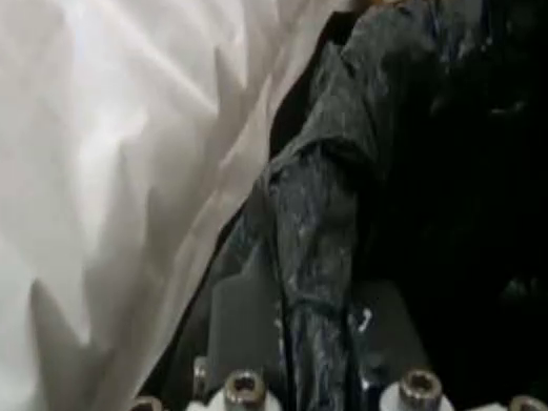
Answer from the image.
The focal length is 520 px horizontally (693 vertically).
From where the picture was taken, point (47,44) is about 0.201 meters away.
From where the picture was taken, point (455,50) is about 0.161 meters away.
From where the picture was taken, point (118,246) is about 0.205 meters away.
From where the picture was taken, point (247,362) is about 0.106 meters away.
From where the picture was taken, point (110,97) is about 0.224 meters away.
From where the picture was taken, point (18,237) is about 0.159 meters away.
